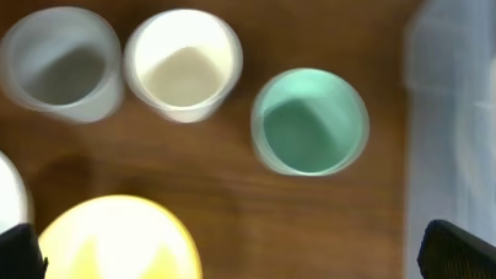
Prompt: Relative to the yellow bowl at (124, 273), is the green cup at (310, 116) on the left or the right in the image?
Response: right

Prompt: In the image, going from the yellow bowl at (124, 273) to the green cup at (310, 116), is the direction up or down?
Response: up

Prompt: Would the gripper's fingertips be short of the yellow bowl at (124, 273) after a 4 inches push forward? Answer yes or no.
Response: yes

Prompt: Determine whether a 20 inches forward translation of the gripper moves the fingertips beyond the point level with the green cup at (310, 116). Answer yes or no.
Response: yes

